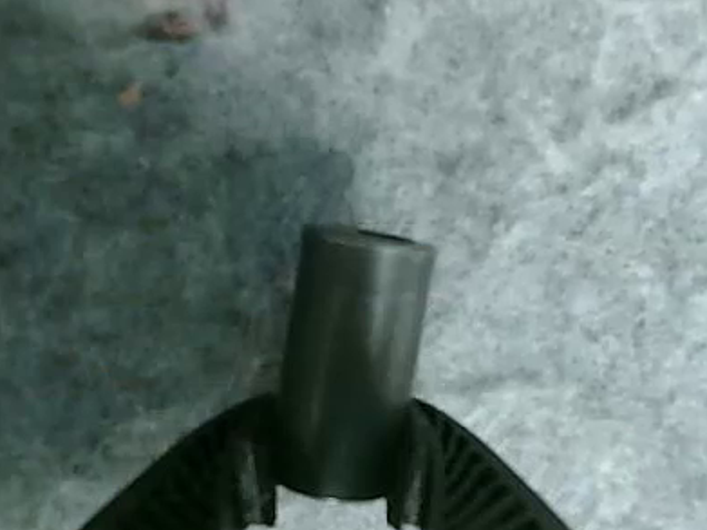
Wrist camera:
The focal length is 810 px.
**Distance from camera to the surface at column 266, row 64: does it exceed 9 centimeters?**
yes

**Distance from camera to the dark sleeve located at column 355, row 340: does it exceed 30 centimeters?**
no

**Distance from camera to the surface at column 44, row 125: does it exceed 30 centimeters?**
no

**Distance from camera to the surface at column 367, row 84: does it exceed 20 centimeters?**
no

